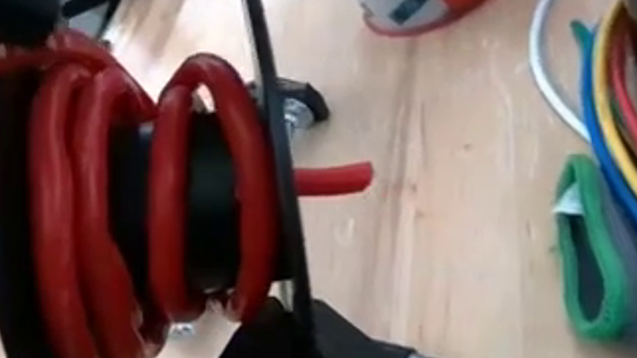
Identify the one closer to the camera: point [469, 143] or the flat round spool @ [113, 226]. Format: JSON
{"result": "flat round spool @ [113, 226]"}
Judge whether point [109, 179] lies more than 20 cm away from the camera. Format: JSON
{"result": false}
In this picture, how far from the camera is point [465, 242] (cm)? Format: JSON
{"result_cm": 28.3}
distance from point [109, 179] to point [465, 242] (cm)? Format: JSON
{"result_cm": 21.0}
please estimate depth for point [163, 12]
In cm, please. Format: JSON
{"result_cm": 58.8}
